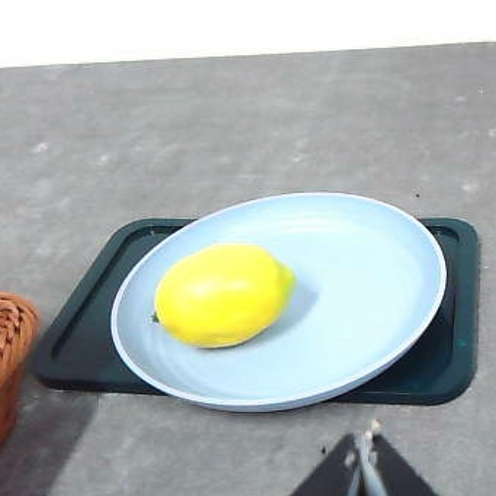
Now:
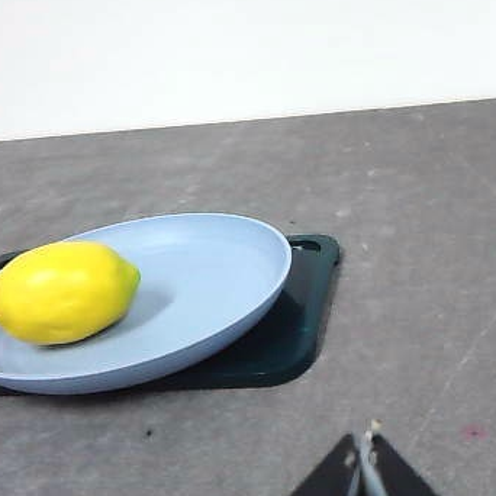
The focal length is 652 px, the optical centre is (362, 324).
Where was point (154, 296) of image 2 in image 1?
[301, 291]
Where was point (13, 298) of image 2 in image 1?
[182, 308]
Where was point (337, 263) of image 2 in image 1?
[476, 254]
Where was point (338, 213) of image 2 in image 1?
[465, 187]
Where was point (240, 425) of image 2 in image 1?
[412, 450]
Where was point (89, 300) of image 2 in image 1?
[254, 311]
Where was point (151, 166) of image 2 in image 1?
[252, 108]
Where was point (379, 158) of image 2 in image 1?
out of view
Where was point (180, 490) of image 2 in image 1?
out of view
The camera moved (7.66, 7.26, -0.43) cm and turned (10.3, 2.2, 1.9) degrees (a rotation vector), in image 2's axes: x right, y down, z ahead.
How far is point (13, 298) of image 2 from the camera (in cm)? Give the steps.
Same point in image 1: (182, 308)
Lens distortion: small
With the camera's turn undone = (182, 308) rotated by (-10.3, -2.2, -1.9) degrees = (154, 433)
Parallax in x = 154 − 13 = 141 px
Pixels from centre = 154 − 362 = -208 px
Depth = (focal length × move right − pixels from centre × move ahead) ÷ parallax = (652 × 7.66 − (-208) × (-0.43)) ÷ 141 = (4994.32 − 89.44) ÷ 141 = 4904.88 ÷ 141 = 34.8 cm
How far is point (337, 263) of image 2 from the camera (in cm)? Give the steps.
Same point in image 1: (476, 254)
Lens distortion: small
With the camera's turn undone = (476, 254) rotated by (-10.3, -2.2, -1.9) degrees = (450, 368)
Parallax in x = 450 − 337 = 113 px
Pixels from centre = 450 − 362 = 88 px
Depth = (focal length × move right − pixels from centre × move ahead) ÷ parallax = (652 × 7.66 − 88 × (-0.43)) ÷ 113 = (4994.32 − (-37.84)) ÷ 113 = 5032.16 ÷ 113 = 44.5 cm
